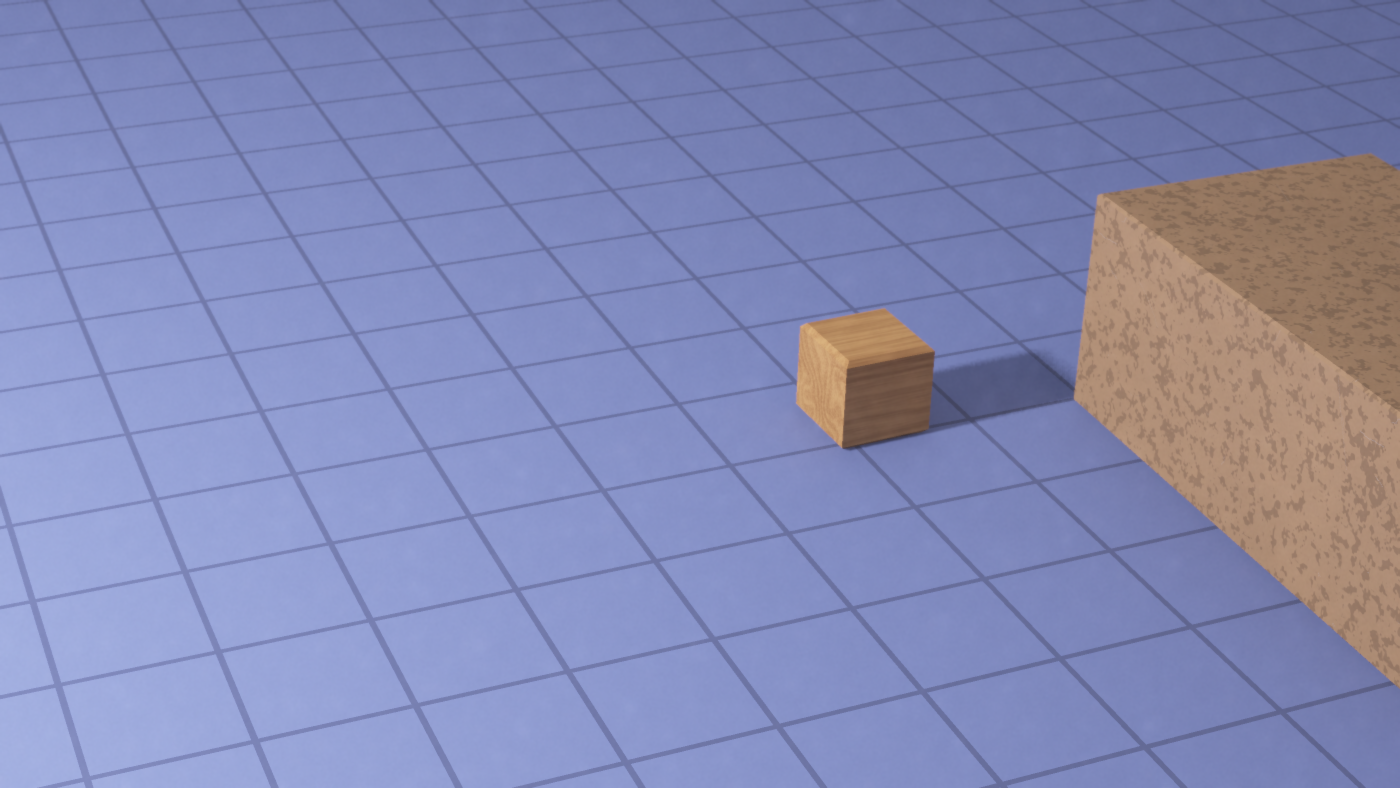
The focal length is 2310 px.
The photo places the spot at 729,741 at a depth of 520 millimeters.
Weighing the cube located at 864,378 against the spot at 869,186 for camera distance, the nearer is the cube located at 864,378.
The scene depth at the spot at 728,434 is 644 millimeters.
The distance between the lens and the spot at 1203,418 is 603 millimeters.
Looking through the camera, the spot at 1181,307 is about 605 millimeters away.
